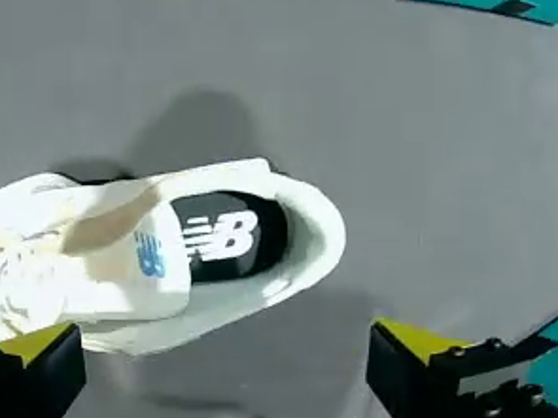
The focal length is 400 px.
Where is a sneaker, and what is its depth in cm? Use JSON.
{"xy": [125, 261], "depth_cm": 19.7}
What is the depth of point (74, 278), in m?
0.192
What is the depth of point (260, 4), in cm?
30.2
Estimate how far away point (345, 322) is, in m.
0.314
